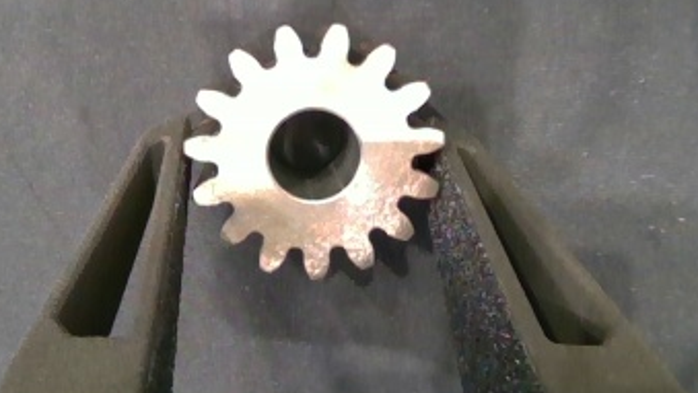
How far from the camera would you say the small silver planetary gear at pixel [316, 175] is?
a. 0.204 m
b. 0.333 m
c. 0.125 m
c
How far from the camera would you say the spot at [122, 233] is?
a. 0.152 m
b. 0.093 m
b
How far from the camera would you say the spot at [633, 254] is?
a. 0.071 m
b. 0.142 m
b
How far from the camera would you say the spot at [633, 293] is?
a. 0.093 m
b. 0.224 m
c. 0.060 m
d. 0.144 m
d
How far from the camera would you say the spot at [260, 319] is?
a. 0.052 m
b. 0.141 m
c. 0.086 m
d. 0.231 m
b
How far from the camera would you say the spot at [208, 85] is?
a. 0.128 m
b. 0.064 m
a
